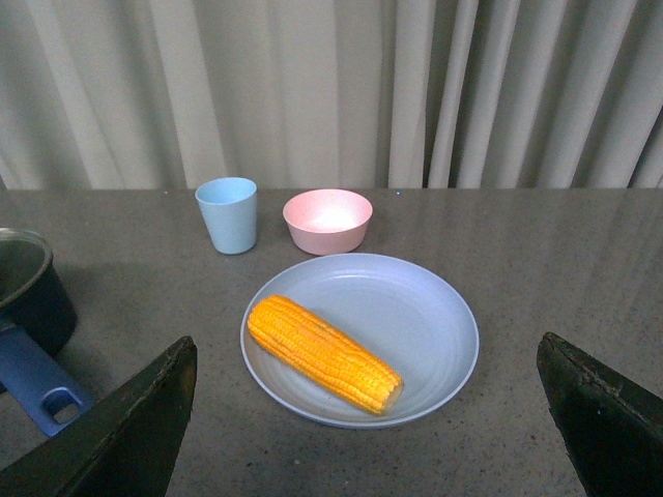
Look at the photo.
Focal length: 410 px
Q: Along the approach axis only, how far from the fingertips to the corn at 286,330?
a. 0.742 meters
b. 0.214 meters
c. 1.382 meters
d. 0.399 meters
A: b.
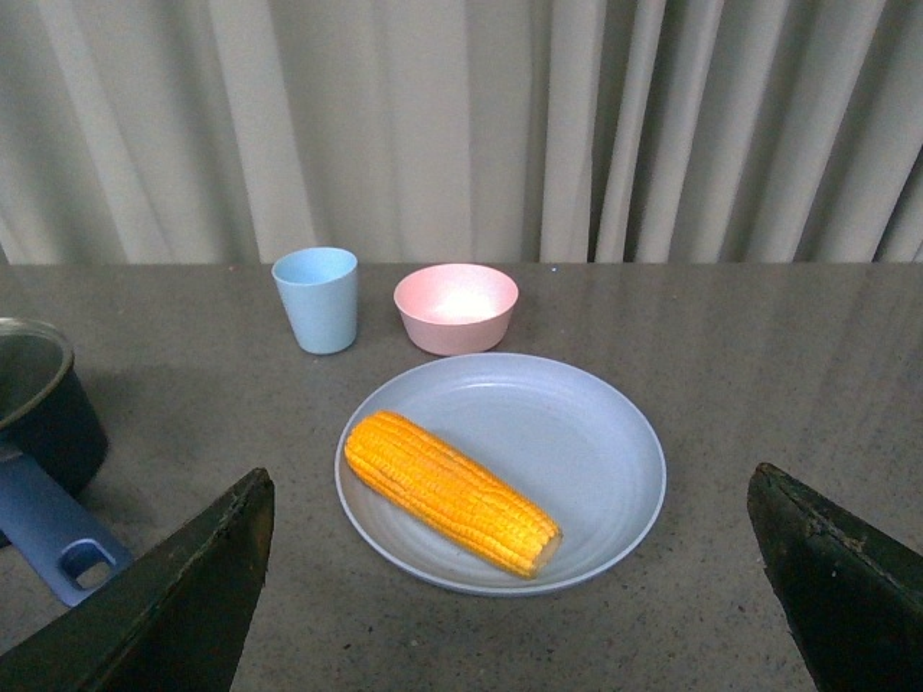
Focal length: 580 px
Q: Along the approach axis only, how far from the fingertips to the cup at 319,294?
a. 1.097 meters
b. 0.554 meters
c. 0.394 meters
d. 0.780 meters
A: c.
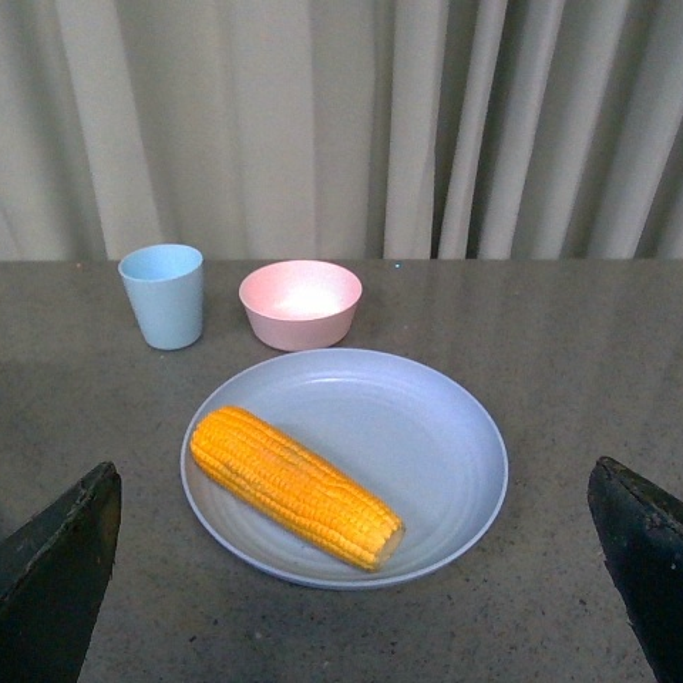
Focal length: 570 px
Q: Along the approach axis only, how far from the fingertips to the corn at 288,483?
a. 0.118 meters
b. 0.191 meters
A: b.
